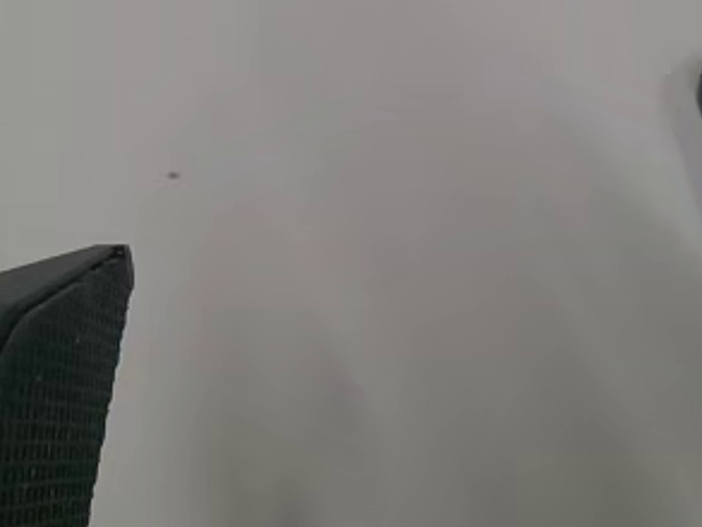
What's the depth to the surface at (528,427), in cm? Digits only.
16.3

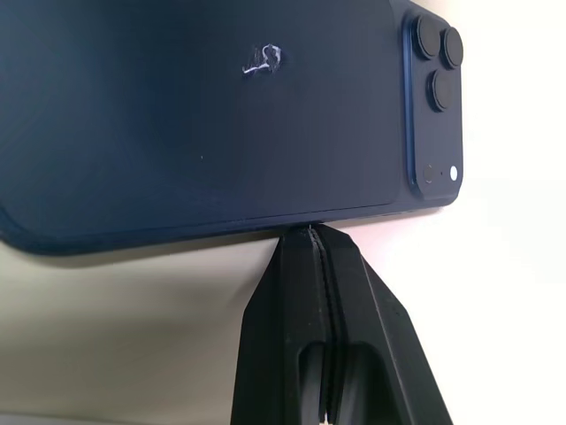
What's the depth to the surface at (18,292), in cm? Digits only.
6.8

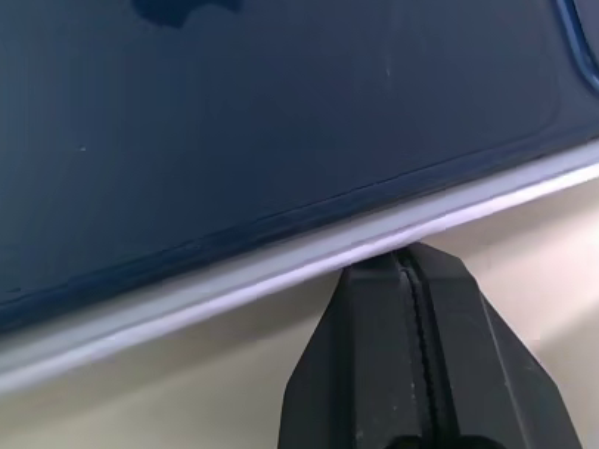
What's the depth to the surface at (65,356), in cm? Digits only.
7.4

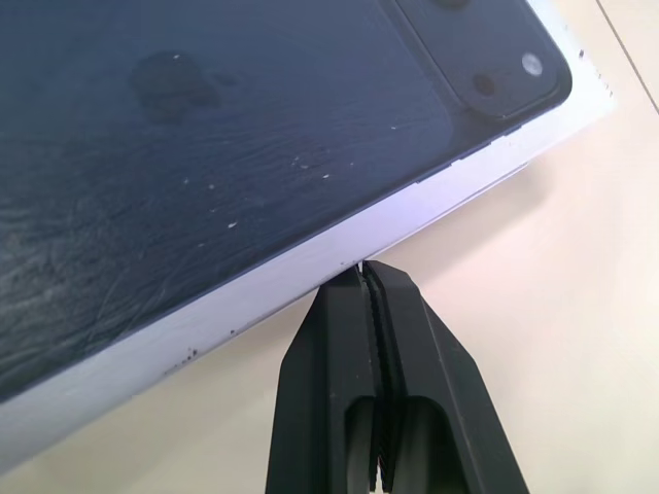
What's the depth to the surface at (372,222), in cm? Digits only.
8.9

